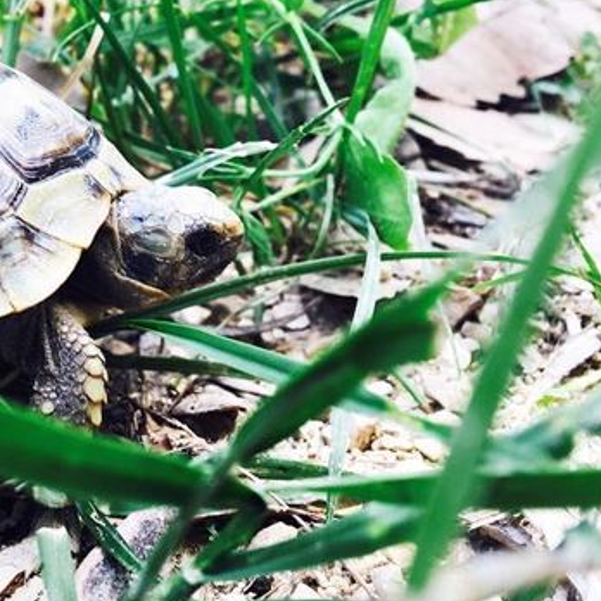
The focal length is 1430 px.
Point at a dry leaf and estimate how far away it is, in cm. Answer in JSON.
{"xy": [510, 49], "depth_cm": 41.6}
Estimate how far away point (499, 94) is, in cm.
40.4
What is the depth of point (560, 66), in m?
0.413
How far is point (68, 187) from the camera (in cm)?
31.1
